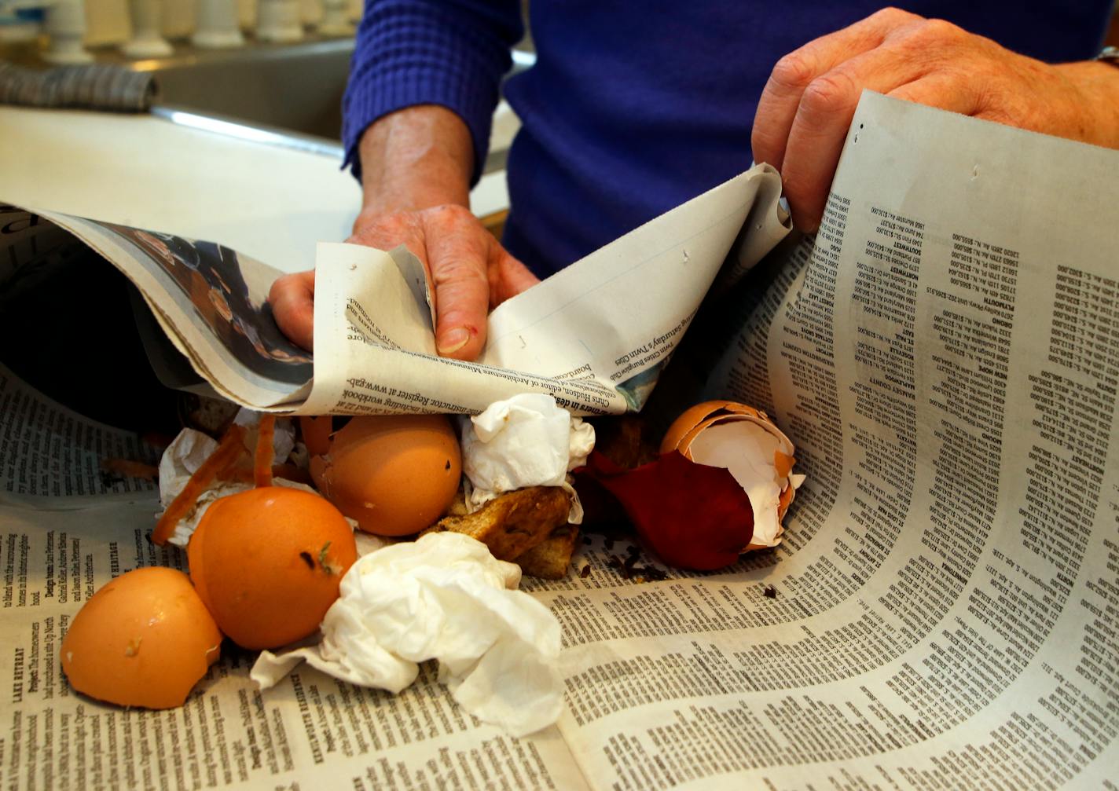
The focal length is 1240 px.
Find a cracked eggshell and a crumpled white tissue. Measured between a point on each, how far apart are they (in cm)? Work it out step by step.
Cracked eggshell: pixel (269, 563), depth ≈ 33.6 cm
Crumpled white tissue: pixel (443, 629), depth ≈ 34.2 cm
Difference across the image ≈ 5.0 cm
Depth difference = 34.2 - 33.6 = 0.6 cm
Straight-line distance = √(difference across the image² + depth difference²) = √(5.0² + 0.6²) = 5.0 cm
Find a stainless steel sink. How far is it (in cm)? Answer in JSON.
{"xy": [276, 93], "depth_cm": 93.5}
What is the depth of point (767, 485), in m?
0.407
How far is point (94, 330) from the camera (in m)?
0.426
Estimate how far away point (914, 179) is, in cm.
36.5
